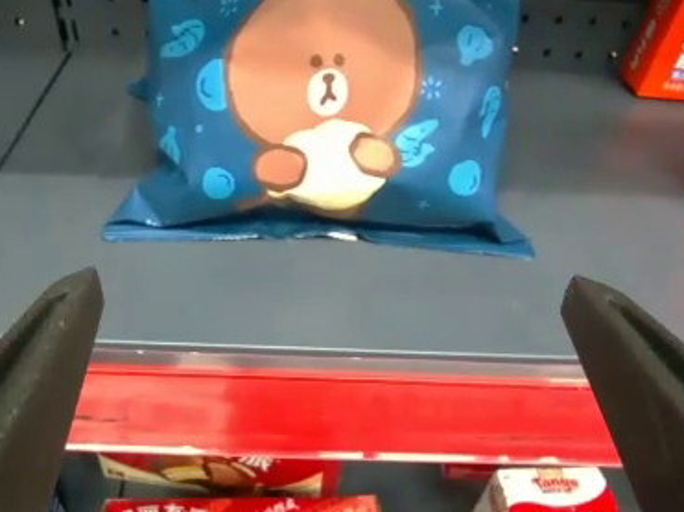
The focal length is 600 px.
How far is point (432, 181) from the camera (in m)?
0.279
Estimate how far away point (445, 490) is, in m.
0.641
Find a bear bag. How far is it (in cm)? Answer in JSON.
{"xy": [325, 105], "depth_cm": 26.5}
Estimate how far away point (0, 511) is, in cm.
7.9
